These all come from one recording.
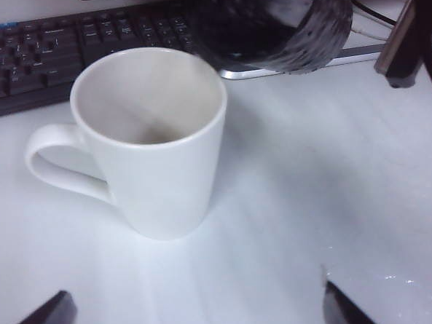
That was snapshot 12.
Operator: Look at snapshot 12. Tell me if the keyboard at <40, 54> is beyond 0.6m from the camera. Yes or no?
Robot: no
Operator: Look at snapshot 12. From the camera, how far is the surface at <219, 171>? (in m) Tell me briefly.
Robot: 0.31m from the camera.
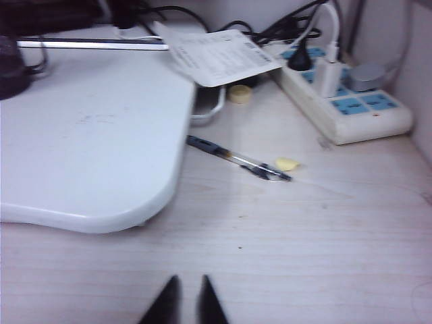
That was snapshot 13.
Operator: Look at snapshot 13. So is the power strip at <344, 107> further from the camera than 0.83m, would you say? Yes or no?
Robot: no
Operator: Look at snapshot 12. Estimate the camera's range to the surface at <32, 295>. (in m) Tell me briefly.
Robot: Looks like 0.23m.
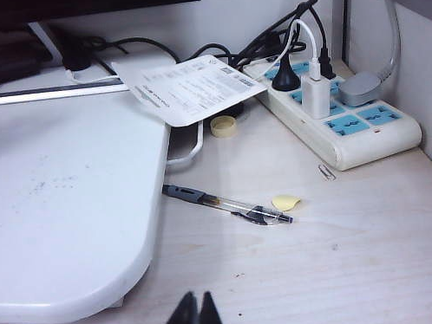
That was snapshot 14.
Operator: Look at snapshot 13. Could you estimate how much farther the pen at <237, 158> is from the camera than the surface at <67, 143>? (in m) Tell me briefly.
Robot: It's 0.06m farther away.
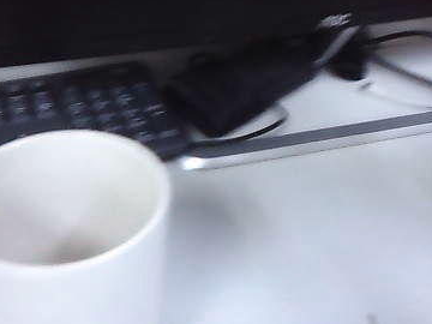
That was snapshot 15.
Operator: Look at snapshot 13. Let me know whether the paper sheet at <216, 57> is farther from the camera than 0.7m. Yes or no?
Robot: no
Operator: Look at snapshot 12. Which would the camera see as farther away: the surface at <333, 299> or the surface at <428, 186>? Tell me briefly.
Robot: the surface at <428, 186>
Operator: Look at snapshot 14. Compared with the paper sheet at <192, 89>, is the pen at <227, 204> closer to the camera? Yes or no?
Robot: yes
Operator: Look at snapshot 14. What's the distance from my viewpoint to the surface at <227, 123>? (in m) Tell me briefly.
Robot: Somewhere near 0.48m.
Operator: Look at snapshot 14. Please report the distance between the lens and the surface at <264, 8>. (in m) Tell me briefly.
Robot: I'd say 0.58m.
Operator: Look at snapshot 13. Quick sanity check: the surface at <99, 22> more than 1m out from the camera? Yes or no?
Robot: no
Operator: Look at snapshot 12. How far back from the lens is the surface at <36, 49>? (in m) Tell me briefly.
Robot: 0.36m or so.
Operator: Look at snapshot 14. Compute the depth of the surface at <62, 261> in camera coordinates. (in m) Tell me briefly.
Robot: 0.26m from the camera.
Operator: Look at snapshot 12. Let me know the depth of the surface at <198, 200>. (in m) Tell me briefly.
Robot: 0.23m or so.
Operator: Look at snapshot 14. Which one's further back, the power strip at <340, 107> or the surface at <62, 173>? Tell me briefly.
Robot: The power strip at <340, 107>, by depth.
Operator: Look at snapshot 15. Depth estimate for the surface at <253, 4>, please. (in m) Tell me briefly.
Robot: It's 0.40m away.
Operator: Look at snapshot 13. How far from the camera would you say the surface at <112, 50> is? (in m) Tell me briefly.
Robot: About 0.45m.
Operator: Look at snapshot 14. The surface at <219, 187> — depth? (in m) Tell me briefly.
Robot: About 0.39m from the camera.
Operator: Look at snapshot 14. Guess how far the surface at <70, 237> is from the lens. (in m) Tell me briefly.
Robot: Estimated at 0.28m.
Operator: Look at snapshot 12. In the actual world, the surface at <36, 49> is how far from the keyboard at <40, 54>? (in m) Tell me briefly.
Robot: It's about 0.01m.
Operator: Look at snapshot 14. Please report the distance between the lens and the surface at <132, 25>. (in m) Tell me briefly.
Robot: Roughly 0.59m.
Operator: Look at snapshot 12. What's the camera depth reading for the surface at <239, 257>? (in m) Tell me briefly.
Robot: Estimated at 0.26m.
